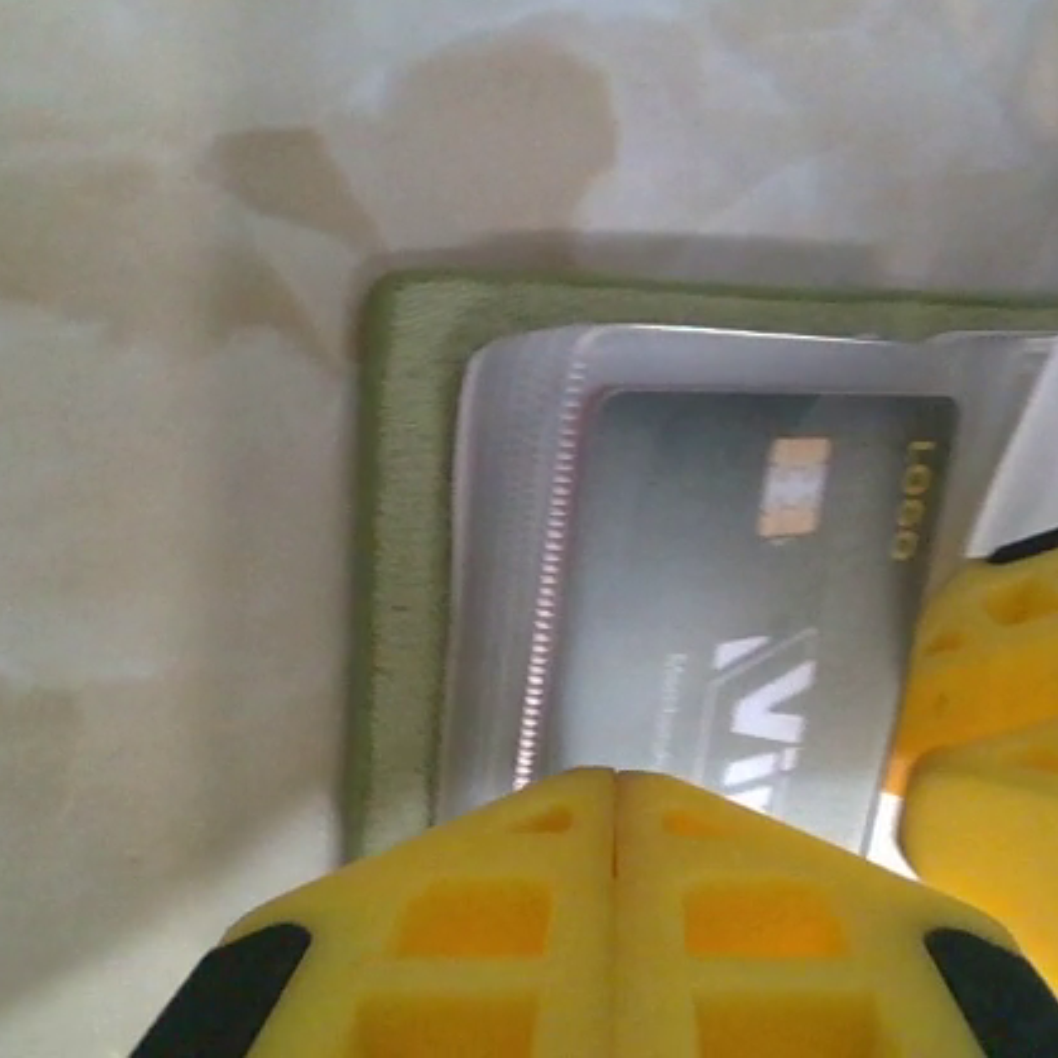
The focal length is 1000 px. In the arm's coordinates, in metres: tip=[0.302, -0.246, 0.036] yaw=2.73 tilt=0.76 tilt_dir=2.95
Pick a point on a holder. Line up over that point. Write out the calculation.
Holder: at (402, 604)
Spot straight below the gripper: (559, 783)
Offset right in the picture ≈ -0.009 m
Offset up in the picture ≈ 0.019 m
Picture right, in the arm's axes = (cos(yaw), sin(yaw)) = (cos(2.73), sin(2.73)) = (-0.916, 0.400)
Picture up, in the arm's axes = (-sin(yaw), cos(yaw)) = (-0.400, -0.916)
Move = offset right * picture right + offset up * picture up = -0.009 * (-0.916, 0.400) + 0.019 * (-0.400, -0.916) = (0.001, -0.021) m
New position = tip + move = (0.302, -0.246) + (0.001, -0.021) = (0.303, -0.267) m
Distance to move = sqrt(0.001^2 + (-0.021)^2) = 0.021 m
Lined up before moving (within 0.02 m)? 0.021 >= 0.02, so no
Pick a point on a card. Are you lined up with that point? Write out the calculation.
Card: at (751, 579)
Spot straight below the gripper: (559, 783)
Offset right in the picture ≈ 0.023 m
Offset up in the picture ≈ 0.017 m
Picture right, in the arm's axes = (cos(yaw), sin(yaw)) = (cos(2.73), sin(2.73)) = (-0.916, 0.400)
Picture up, in the arm's axes = (-sin(yaw), cos(yaw)) = (-0.400, -0.916)
Move = offset right * picture right + offset up * picture up = 0.023 * (-0.916, 0.400) + 0.017 * (-0.400, -0.916) = (-0.028, -0.006) m
New position = tip + move = (0.302, -0.246) + (-0.028, -0.006) = (0.274, -0.252) m
Distance to move = sqrt((-0.028)^2 + (-0.006)^2) = 0.029 m
Lined up (within 0.02 m)? 0.029 >= 0.02, so no
